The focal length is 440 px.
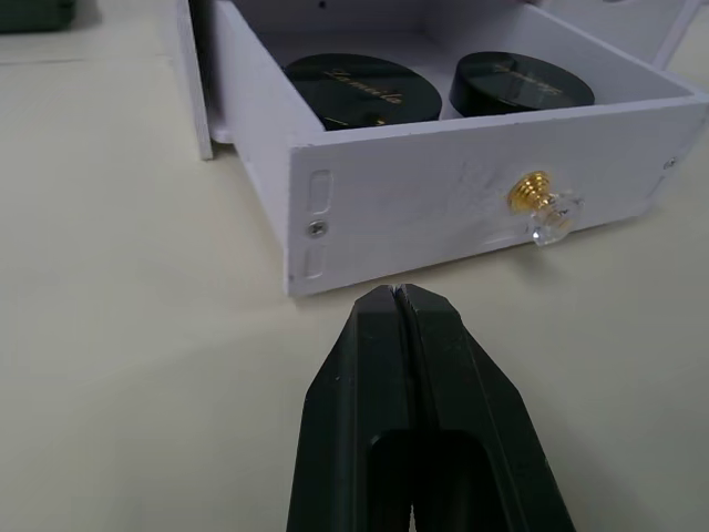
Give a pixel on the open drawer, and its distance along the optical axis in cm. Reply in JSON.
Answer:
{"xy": [475, 210], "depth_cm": 13.2}

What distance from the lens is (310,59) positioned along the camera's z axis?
0.151m

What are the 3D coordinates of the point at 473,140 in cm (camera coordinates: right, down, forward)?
(3.1, -3.2, 11.2)

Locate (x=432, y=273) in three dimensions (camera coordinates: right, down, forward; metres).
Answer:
(0.028, 0.004, 0.155)

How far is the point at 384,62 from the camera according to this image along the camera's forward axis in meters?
0.156

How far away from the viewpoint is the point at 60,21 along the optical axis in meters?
0.270

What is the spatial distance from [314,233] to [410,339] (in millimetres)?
50

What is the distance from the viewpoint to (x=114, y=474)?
0.100m

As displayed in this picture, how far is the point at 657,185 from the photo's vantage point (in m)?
0.163

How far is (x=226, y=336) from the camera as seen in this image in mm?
130

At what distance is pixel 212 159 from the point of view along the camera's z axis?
0.191 metres

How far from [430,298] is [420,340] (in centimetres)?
1.6

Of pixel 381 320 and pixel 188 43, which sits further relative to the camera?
pixel 188 43

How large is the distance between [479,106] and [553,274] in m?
0.067

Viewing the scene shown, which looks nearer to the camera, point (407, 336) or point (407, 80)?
point (407, 336)

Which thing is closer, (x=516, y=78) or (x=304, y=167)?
(x=304, y=167)

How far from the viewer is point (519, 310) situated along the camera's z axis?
0.479 feet

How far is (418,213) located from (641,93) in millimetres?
108
